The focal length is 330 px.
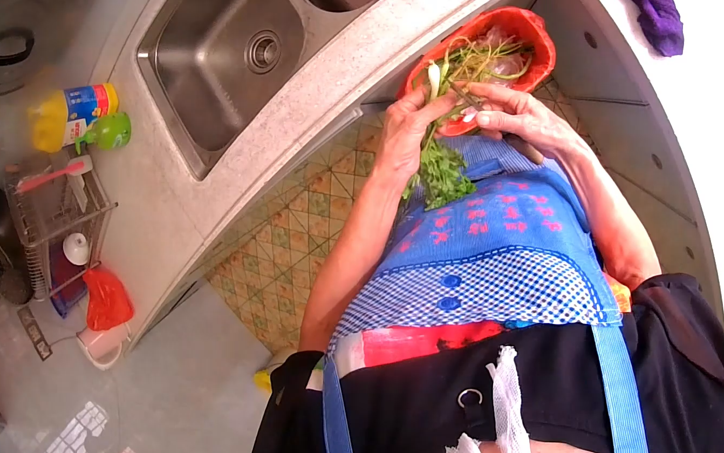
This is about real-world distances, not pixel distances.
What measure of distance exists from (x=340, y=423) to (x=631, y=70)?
2.118 feet

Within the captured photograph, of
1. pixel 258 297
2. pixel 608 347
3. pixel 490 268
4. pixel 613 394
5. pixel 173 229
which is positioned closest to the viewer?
pixel 613 394

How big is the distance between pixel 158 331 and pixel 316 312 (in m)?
1.908

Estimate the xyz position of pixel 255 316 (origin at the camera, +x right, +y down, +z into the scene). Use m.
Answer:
(-0.683, 0.568, 1.968)

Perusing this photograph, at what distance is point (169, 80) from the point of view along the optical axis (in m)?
0.727

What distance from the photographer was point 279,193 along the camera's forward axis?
1485 mm

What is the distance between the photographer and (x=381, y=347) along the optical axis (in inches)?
9.00

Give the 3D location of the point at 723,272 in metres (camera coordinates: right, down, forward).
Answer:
(0.737, 0.128, 0.373)

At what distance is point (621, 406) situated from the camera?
0.417 ft

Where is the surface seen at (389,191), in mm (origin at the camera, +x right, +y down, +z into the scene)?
(30, -39, 362)

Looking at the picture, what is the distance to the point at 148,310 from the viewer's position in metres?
0.927

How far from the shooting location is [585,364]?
0.522ft

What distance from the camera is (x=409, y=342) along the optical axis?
227 mm

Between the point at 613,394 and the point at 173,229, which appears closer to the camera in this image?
the point at 613,394

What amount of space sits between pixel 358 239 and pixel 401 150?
0.354ft

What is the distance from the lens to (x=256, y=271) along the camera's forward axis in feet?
5.857

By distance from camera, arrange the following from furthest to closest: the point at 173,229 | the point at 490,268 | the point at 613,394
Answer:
the point at 173,229
the point at 490,268
the point at 613,394

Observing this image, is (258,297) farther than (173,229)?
Yes

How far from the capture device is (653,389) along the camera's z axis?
127 mm

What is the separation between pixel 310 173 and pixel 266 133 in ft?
2.884

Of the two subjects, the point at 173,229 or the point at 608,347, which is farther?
the point at 173,229

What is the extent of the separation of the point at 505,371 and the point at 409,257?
15.8 cm

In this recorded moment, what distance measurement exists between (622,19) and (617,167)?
879 mm
